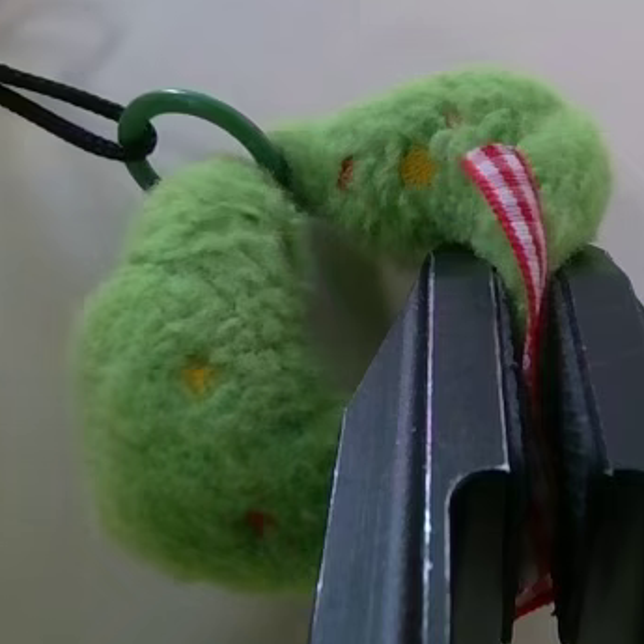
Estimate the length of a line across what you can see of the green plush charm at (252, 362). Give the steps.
Real span: about 7.0 cm
Edges: (113, 532), (494, 69)
Apparent span = sqrt((494 - 113)^2 + (532 - 69)^2) = 600 px
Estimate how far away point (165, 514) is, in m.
0.076
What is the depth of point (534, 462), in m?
0.072
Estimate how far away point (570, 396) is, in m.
0.066
